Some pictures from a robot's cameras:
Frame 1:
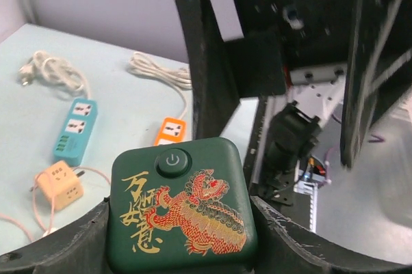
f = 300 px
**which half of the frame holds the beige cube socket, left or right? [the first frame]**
left

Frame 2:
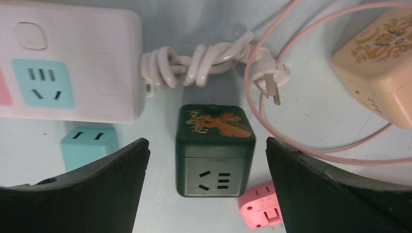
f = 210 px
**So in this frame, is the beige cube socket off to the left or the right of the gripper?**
right

